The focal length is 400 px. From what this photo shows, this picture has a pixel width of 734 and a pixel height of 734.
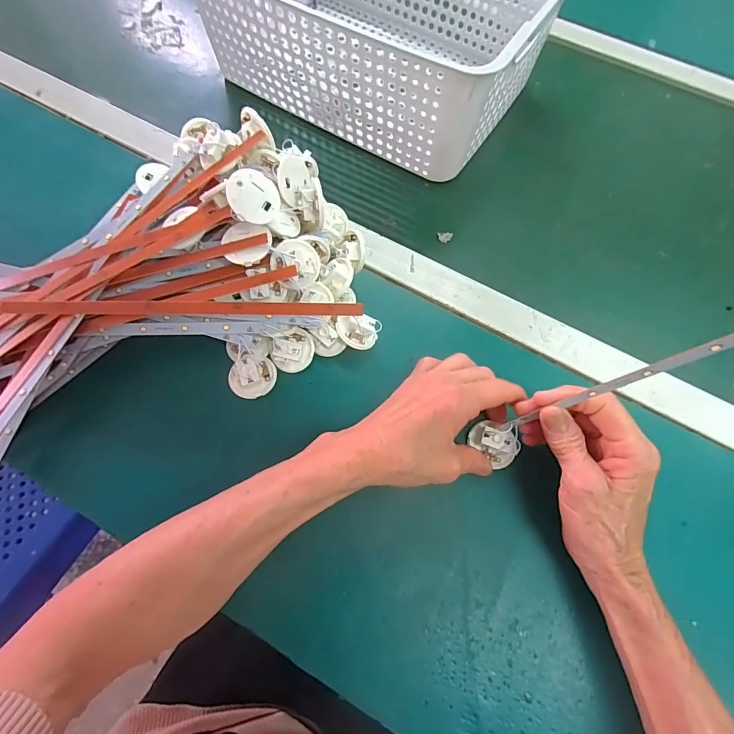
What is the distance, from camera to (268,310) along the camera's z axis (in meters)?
0.31

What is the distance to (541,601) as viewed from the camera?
0.29 meters

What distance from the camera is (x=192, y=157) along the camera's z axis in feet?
1.09

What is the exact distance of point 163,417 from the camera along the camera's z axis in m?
0.34

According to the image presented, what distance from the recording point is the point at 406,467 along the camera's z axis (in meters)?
0.26

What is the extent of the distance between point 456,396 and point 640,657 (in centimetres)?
19.0

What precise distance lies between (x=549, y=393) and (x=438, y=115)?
0.861 ft

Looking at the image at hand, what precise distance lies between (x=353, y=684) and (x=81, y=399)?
30.2cm

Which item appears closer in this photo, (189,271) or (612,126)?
(189,271)

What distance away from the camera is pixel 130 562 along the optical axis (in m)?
0.24

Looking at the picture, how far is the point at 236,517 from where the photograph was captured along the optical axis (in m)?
0.25

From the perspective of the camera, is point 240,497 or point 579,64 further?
point 579,64

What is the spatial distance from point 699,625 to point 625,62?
2.067 feet

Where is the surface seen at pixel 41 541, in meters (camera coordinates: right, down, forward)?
(-0.455, 0.243, 0.558)

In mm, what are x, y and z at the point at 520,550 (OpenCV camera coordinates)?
(114, 136, 297)

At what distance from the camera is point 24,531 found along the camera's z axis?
22.21 inches

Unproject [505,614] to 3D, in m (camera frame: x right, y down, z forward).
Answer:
(0.098, 0.175, 0.282)

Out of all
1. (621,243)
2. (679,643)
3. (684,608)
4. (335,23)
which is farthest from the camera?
(621,243)

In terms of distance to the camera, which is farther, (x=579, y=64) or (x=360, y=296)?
(x=579, y=64)

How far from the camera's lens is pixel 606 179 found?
44.6 centimetres

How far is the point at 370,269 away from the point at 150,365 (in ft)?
0.69

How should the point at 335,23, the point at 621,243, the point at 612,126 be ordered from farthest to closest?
the point at 612,126 → the point at 621,243 → the point at 335,23

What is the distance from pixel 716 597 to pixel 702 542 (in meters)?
0.04
